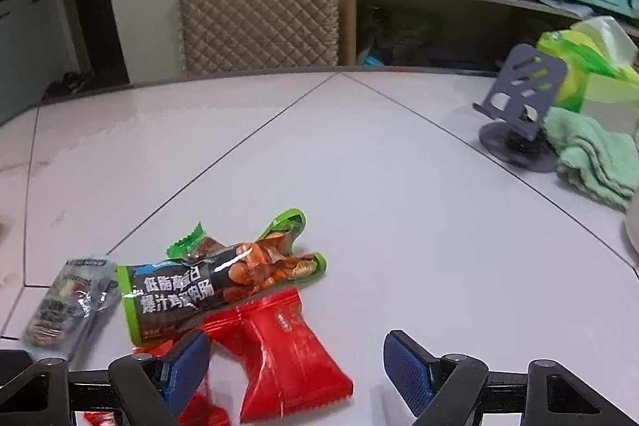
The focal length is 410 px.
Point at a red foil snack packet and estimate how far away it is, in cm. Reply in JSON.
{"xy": [292, 373], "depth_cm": 16.5}
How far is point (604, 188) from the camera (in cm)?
27.4
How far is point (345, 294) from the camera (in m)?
0.232
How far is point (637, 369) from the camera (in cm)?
17.0
